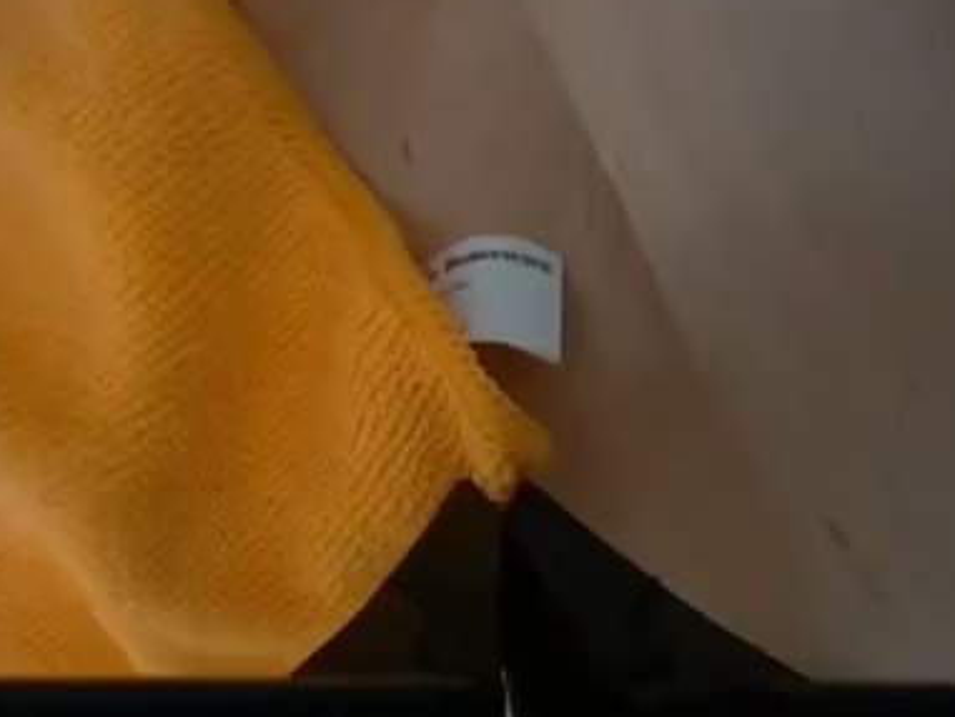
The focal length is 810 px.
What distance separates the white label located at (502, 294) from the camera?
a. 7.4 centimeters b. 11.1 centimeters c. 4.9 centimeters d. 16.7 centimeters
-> b.
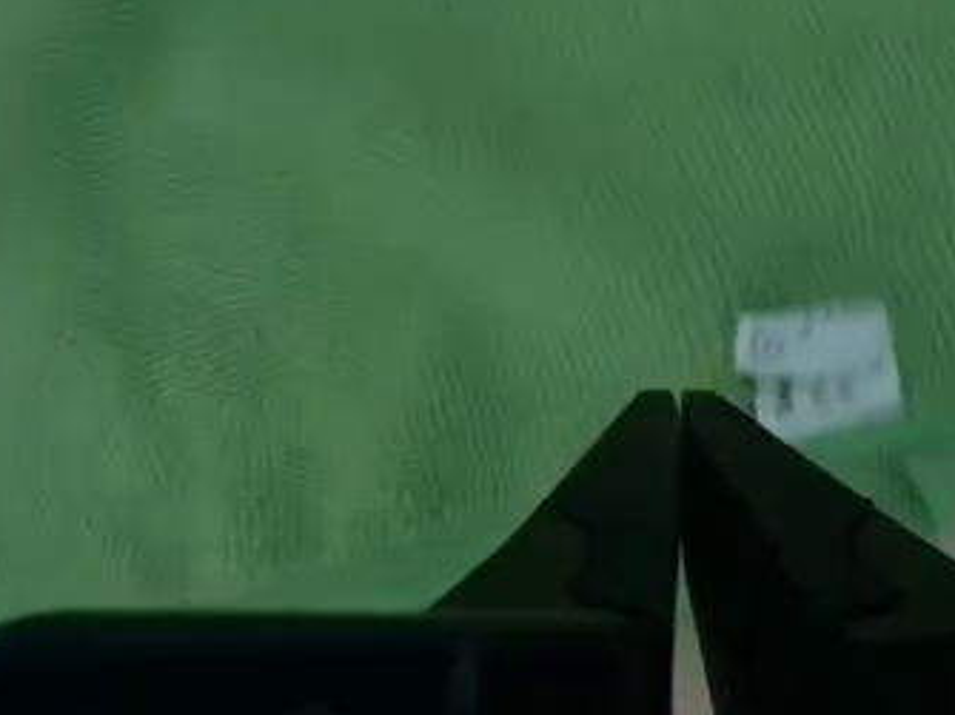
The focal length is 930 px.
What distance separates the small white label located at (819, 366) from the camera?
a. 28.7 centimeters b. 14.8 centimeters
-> b.
